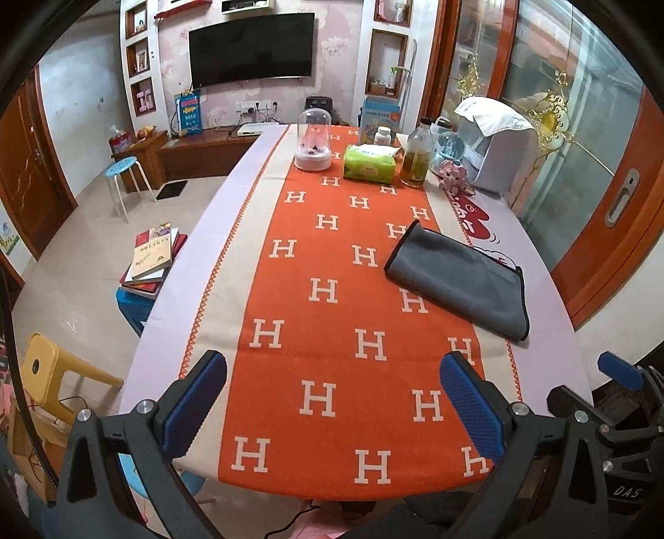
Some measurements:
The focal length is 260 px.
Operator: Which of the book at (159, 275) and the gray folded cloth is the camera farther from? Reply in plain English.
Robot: As for the book at (159, 275) and the gray folded cloth, the farther away is the book.
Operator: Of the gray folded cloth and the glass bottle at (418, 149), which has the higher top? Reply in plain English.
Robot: The one that's taller is the glass bottle.
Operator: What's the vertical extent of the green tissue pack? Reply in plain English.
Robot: The green tissue pack rises 7.4cm from the table.
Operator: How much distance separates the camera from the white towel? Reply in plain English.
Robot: In camera coordinates, the white towel has a depth of 51.8cm.
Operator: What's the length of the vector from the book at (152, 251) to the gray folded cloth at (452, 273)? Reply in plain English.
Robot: The distance of the book at (152, 251) from the gray folded cloth at (452, 273) is about 84.8cm.
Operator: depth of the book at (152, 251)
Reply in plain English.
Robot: Seen from the camera, the book at (152, 251) lies at a depth of 68.2cm.
